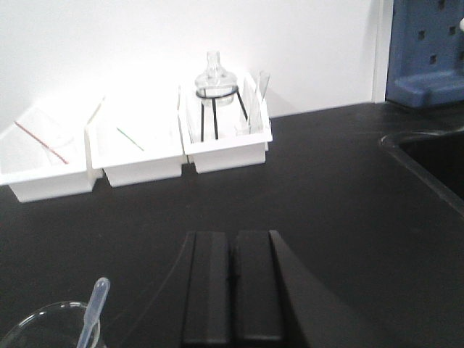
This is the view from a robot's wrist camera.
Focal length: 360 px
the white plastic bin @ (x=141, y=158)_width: 6 in
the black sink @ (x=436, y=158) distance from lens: 23 in
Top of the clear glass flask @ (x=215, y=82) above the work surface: 7 in
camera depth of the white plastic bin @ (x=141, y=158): 23 in
